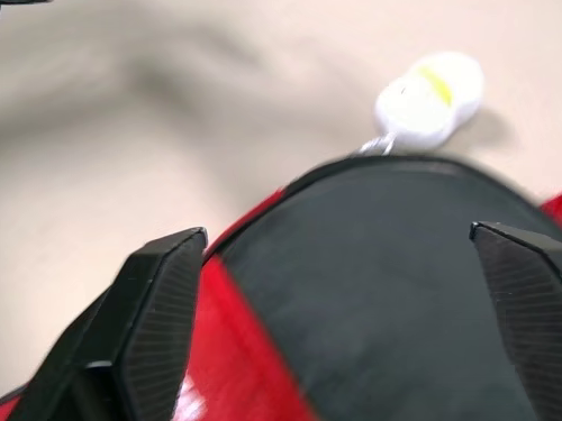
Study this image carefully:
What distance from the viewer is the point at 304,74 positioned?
0.339 meters

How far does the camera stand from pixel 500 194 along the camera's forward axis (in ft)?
0.783

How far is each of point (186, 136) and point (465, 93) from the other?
18.1 centimetres

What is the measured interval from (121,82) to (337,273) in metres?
0.230

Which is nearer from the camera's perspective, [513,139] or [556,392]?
[556,392]

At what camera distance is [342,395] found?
0.572 ft

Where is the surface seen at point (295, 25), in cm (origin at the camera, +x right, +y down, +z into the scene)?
(1.2, -16.3, 38.6)

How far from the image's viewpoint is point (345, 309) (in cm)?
19.7

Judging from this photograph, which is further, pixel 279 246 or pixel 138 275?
pixel 279 246

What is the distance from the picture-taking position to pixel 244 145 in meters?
0.290

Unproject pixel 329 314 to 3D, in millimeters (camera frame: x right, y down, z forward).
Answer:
(22, 46, 196)

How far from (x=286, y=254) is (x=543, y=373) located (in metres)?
0.147

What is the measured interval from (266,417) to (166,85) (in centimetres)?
25.0

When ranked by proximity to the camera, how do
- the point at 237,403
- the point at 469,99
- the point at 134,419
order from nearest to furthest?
the point at 134,419 < the point at 237,403 < the point at 469,99

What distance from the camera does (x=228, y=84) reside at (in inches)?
13.05

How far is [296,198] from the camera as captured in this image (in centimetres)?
23.7

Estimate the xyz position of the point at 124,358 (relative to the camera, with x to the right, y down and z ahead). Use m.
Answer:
(-0.021, 0.020, 0.061)

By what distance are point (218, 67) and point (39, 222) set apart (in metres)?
0.174

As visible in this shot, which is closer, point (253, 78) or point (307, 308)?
point (307, 308)

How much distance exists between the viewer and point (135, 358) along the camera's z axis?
6.4 centimetres

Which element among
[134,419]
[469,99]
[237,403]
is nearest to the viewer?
[134,419]

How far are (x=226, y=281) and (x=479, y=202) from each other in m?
0.140

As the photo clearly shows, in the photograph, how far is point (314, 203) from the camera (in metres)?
0.235
